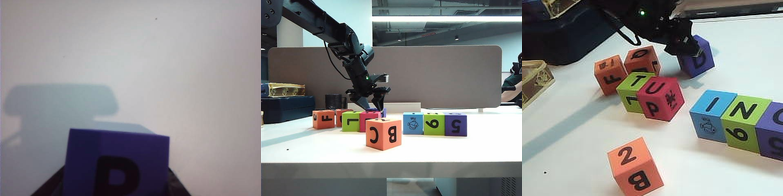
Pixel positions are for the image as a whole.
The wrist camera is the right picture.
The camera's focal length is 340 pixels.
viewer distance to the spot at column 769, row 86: 53.2 cm
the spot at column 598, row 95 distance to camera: 69.0 cm
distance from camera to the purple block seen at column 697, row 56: 61.6 cm
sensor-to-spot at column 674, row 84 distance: 53.9 cm
